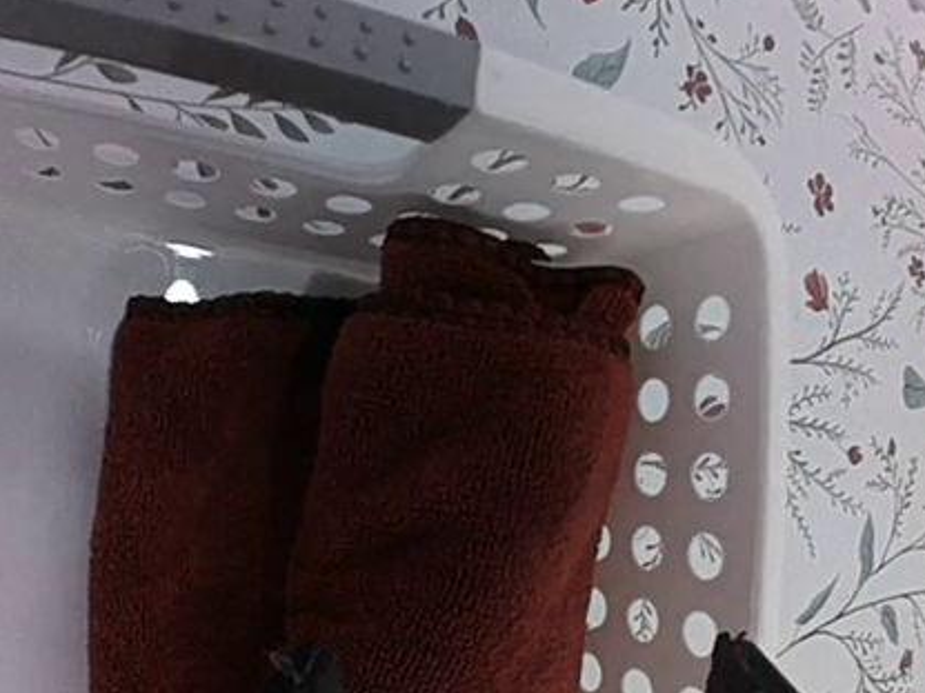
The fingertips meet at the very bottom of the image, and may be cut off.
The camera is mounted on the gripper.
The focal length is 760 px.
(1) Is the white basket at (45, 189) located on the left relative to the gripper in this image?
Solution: Yes.
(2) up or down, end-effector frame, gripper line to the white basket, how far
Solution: Up: 5.0cm.
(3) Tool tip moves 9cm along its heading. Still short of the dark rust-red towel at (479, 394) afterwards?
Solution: No.
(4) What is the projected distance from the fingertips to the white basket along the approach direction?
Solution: 6.6cm.
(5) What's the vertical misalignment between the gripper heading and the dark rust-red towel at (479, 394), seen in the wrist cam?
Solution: Up: 2.0cm.
